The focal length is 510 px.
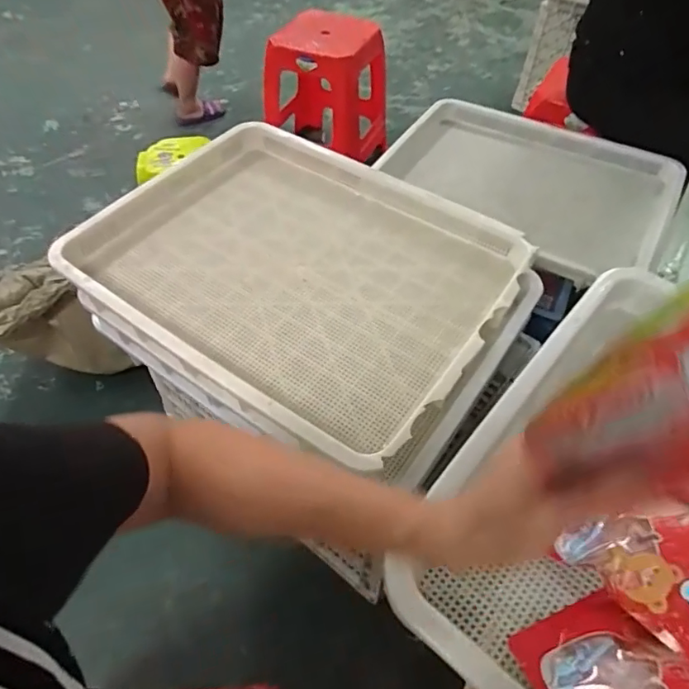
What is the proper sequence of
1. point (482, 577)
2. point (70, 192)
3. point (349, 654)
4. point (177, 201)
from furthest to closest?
point (70, 192) → point (349, 654) → point (177, 201) → point (482, 577)

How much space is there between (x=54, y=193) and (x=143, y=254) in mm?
1285

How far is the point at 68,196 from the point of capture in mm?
1833

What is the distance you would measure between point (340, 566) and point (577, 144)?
1.125m

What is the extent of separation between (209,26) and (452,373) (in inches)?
63.26

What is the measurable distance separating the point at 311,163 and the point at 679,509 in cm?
82.4

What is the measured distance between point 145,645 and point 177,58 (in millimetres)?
1901

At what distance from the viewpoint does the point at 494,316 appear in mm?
726

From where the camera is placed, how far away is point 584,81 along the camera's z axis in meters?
1.311

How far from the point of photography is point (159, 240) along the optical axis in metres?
0.891

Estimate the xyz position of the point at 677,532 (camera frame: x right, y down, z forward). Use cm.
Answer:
(26.2, 14.7, 39.9)

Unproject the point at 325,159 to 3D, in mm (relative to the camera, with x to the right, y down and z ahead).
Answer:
(-36, -358, 986)

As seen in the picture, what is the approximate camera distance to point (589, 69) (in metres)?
1.283

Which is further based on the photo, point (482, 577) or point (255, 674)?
point (255, 674)

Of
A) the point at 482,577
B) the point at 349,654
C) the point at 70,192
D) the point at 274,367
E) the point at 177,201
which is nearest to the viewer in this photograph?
the point at 482,577

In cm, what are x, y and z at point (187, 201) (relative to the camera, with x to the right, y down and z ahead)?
(-29.1, -26.3, 94.0)

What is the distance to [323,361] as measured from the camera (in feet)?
2.385

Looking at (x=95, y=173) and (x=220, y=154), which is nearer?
(x=220, y=154)

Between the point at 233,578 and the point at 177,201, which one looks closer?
the point at 177,201

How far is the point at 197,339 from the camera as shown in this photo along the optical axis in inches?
29.00

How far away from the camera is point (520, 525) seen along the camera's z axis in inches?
10.67

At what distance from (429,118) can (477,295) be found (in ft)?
2.420

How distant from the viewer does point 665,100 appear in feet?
4.236
